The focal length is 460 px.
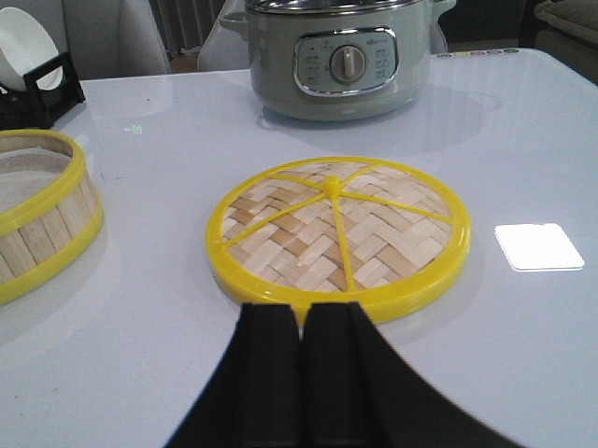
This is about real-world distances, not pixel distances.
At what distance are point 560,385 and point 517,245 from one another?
13.2 centimetres

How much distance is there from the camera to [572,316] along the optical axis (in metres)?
0.307

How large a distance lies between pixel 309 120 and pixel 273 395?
1.857 feet

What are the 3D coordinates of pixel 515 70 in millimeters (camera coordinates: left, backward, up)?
(-341, -722, 222)

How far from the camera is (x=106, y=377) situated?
29.7 centimetres

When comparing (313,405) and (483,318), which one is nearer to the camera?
(313,405)

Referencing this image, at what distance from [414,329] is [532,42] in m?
1.702

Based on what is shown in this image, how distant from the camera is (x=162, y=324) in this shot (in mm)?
332

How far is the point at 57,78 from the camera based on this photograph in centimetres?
70.7

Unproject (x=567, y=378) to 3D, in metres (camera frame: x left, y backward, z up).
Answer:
(-0.158, -0.270, -0.096)

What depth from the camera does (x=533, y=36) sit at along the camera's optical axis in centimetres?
165.5

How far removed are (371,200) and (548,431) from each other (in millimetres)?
194

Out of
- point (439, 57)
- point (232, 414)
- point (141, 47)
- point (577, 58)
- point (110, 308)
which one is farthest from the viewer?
point (577, 58)

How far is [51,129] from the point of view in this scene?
2.201ft

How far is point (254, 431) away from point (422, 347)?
0.813 ft

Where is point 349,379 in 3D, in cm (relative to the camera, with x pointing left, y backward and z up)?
(-1.0, -8.5, -3.1)

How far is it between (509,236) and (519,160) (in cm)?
14.1

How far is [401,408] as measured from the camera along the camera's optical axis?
0.072m

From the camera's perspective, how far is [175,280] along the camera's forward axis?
1.216 feet

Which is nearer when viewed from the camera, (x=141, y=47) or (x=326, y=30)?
(x=326, y=30)

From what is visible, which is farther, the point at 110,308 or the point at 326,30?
the point at 326,30

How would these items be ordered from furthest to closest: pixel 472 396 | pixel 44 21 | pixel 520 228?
1. pixel 44 21
2. pixel 520 228
3. pixel 472 396

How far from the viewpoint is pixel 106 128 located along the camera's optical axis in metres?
0.660
